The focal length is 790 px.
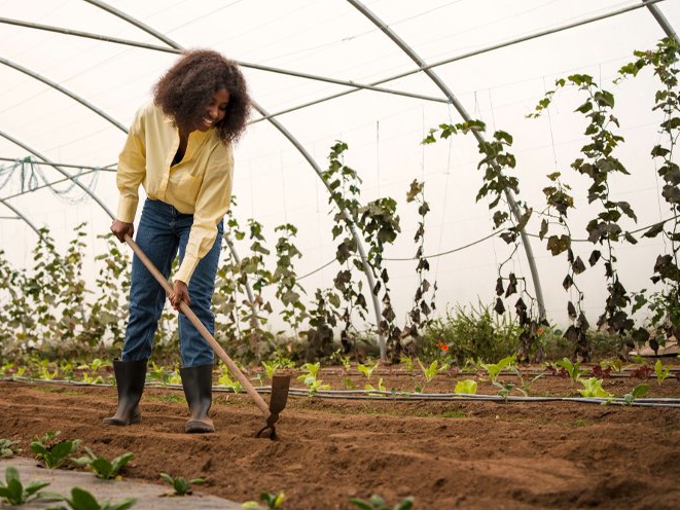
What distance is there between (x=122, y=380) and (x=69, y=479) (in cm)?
112

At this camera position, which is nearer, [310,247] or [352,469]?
[352,469]

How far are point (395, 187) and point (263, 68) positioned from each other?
1687mm

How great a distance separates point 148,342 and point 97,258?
5.18 metres

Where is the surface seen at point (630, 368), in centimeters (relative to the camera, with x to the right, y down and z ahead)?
(171, 67, 469)

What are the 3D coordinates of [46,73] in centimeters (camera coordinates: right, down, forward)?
(-290, -180, 783)

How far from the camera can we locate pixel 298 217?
810 cm

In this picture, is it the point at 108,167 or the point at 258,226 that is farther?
the point at 108,167

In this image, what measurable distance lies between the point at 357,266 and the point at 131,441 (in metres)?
4.53

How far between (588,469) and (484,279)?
4888mm

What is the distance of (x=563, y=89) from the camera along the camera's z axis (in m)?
6.11

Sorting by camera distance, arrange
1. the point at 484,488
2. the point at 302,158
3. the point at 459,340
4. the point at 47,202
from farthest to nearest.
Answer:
the point at 47,202, the point at 302,158, the point at 459,340, the point at 484,488

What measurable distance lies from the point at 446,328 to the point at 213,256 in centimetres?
413

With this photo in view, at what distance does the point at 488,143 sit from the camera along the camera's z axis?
5.61 m

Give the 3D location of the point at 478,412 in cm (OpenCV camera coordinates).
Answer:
(55, 63, 315)

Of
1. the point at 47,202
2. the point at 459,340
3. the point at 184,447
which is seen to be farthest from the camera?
the point at 47,202

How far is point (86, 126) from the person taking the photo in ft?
28.6

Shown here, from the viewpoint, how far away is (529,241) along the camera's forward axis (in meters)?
6.60

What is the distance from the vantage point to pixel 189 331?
3111 millimetres

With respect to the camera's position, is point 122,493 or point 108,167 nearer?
point 122,493

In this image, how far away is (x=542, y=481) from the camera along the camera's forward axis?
70.2 inches

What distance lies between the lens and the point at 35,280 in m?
9.33

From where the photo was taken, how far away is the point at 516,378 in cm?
445
